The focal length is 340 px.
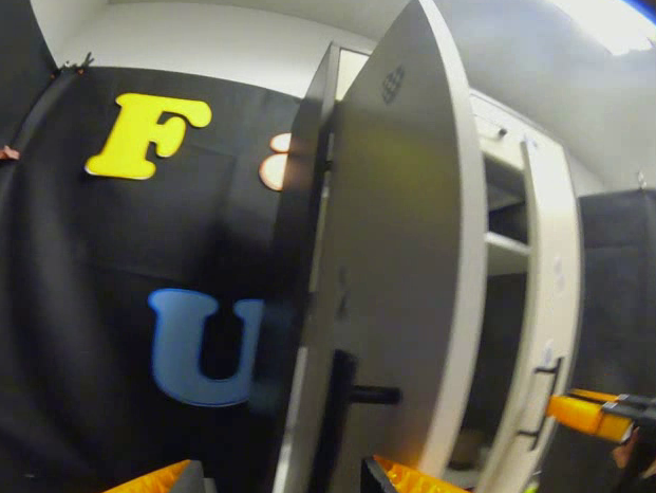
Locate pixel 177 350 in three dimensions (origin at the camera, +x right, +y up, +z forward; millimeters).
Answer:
(-368, -283, 732)

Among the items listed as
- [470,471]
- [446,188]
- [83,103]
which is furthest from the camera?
[83,103]

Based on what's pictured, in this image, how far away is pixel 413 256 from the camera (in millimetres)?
191

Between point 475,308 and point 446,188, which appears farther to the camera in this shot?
point 446,188

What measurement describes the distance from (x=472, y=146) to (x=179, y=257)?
76.8cm

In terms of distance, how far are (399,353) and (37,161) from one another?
95.1 cm

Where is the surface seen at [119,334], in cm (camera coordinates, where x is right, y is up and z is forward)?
(-49.3, -22.2, 66.4)

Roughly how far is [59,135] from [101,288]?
19.92 inches

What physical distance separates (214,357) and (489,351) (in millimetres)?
677

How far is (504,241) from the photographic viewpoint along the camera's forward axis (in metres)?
0.51

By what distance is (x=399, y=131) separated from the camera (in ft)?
0.79

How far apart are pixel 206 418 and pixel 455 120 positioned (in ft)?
2.93

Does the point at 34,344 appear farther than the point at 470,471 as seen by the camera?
Yes

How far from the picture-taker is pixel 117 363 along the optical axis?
2.113 feet

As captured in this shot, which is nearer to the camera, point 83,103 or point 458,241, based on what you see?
point 458,241

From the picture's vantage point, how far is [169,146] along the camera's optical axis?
82.9 cm

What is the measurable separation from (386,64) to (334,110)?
0.18 m

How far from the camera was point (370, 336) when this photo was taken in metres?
0.22

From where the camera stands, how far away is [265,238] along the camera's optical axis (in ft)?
3.00

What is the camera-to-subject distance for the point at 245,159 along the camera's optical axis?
943mm

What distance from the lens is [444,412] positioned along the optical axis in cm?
12.8

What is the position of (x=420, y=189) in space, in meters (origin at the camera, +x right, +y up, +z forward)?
(0.056, 0.040, 0.195)

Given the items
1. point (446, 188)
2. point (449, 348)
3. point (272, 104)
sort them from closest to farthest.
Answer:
1. point (449, 348)
2. point (446, 188)
3. point (272, 104)
